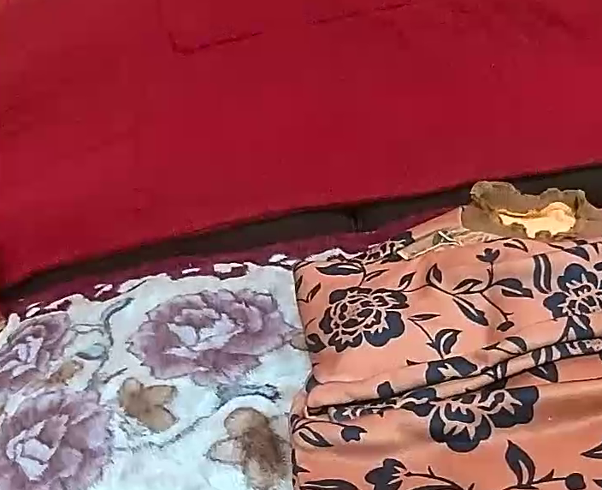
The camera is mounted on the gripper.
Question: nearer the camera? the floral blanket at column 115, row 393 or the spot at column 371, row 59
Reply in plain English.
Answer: The floral blanket, by the look of it.

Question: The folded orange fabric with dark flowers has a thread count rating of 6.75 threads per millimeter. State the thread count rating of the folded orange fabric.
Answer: 6.75 threads per millimeter

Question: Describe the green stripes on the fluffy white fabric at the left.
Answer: The fluffy white fabric has no green stripes; it has purple and brown flowers.

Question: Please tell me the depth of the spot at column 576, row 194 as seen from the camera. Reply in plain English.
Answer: I'd say 0.488 meters.

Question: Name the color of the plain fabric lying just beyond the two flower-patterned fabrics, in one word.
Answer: Red

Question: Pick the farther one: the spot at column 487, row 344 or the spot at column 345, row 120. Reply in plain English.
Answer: The spot at column 345, row 120.

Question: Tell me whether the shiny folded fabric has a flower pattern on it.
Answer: Yes, it does.

